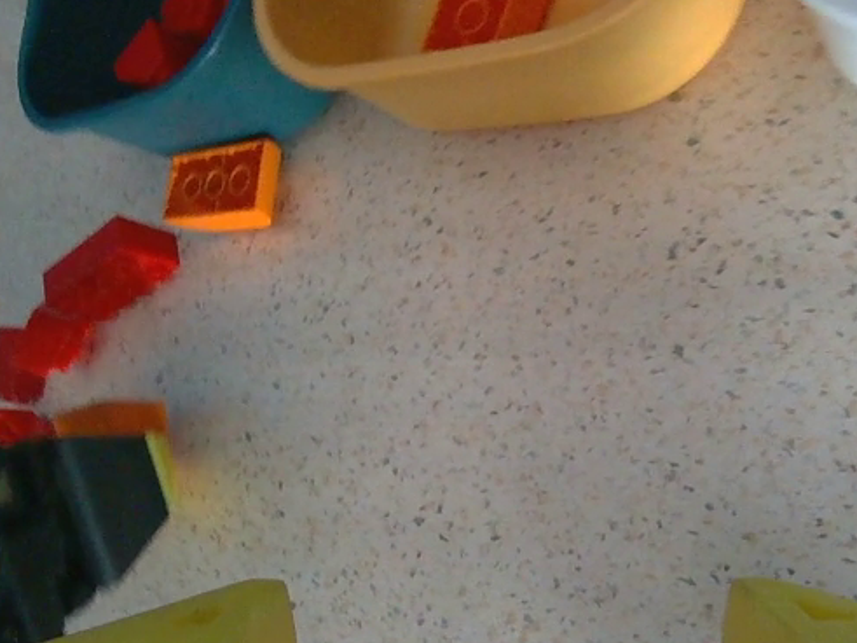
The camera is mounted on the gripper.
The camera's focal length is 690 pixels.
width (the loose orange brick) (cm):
3.6
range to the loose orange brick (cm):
29.7
